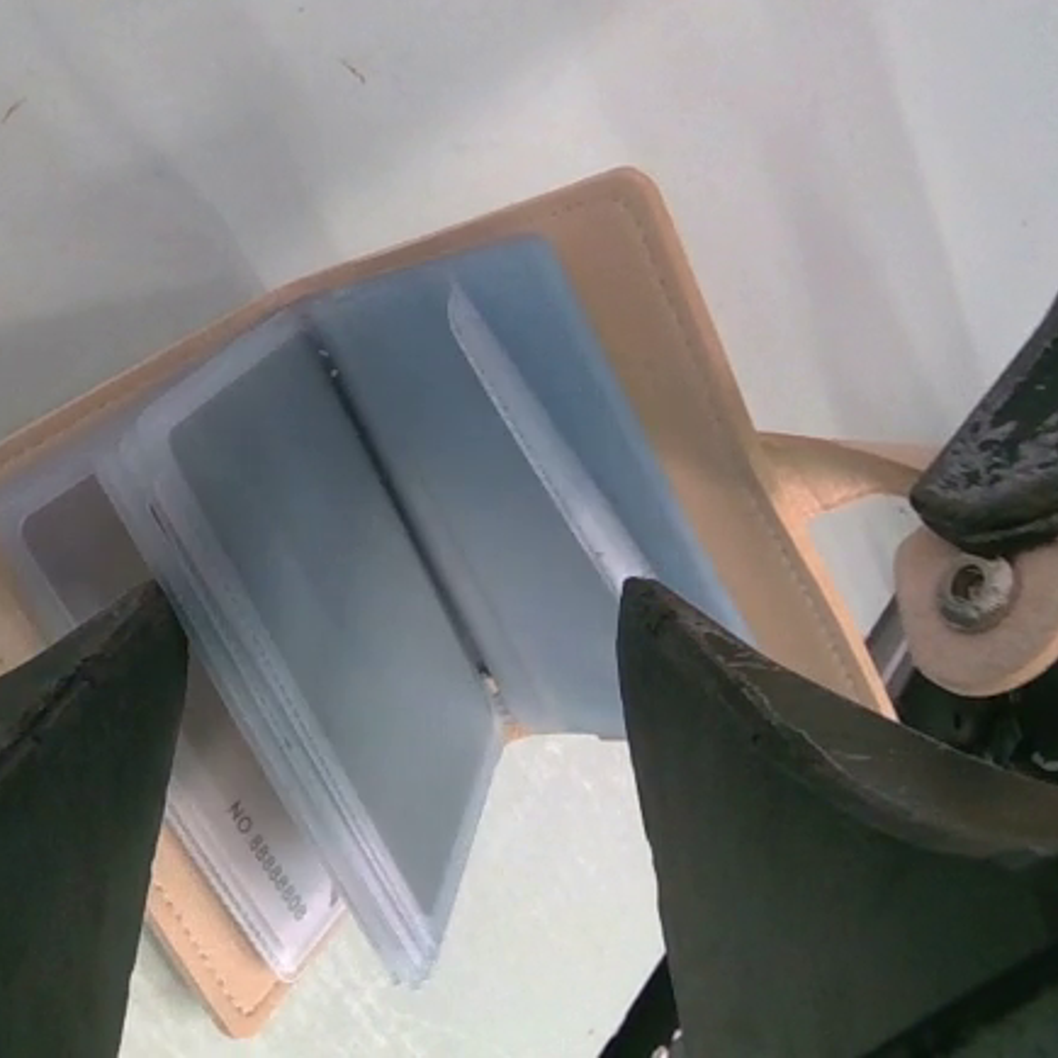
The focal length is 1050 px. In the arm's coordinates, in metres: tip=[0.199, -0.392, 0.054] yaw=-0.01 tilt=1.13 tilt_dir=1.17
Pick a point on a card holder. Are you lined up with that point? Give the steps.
Card holder: at (310, 460)
Spot straight below the gripper: (351, 602)
Gap right in the picture ≈ -0.007 m
Gap up in the picture ≈ 0.021 m
Picture right, in the arm's axes = (cos(yaw), sin(yaw)) = (cos(-0.01), sin(-0.01)) = (1.000, -0.010)
Picture up, in the arm's axes = (-sin(yaw), cos(yaw)) = (0.010, 1.000)
Move = gap right × picture right + gap up × picture up = -0.007 × (1.000, -0.010) + 0.021 × (0.010, 1.000) = (-0.007, 0.021) m
Target = tip + move = (0.199, -0.392) + (-0.007, 0.021) = (0.192, -0.371) m
Length of the move = √((-0.007)² + 0.021²) = 0.022 m
Lined up (within 0.02 m)? 0.022 ≥ 0.02, so no
